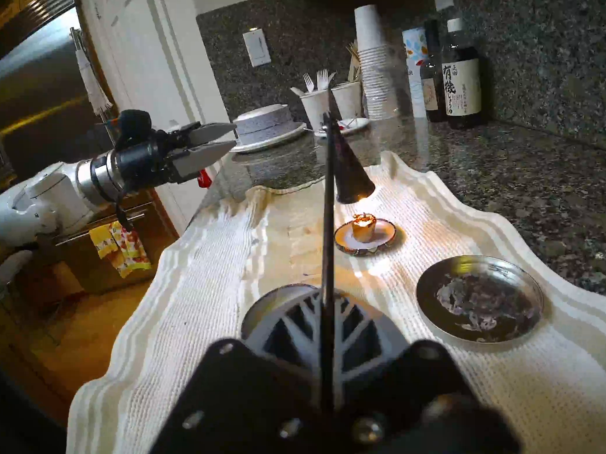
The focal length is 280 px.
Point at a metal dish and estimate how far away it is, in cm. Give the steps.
Location: (474, 299)
Edges: (417, 298), (543, 300)
Span in the image = √((543 - 417)² + (300 - 298)²) = 126 px
True span ≈ 8.3 cm
Distance = focal length · true span / span in the image = 280 · 8.3 / 126 = 18.4 cm
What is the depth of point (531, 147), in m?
0.393
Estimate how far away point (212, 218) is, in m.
0.428
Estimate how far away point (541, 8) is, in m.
0.338
